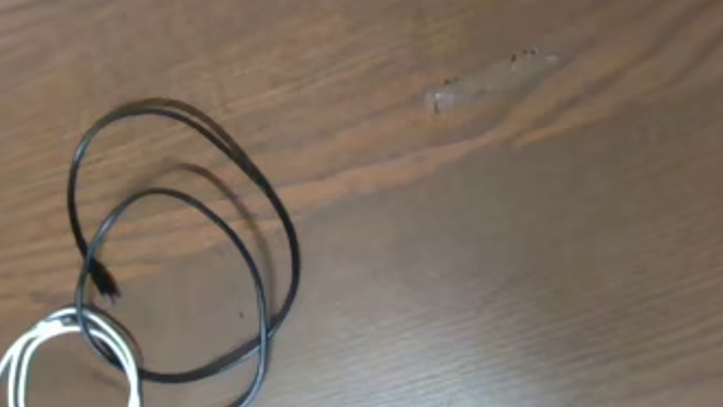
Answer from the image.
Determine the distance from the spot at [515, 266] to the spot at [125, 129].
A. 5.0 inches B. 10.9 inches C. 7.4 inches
B
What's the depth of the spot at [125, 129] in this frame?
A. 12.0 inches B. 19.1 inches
B
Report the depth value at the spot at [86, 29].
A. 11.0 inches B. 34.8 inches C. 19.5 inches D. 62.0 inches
C
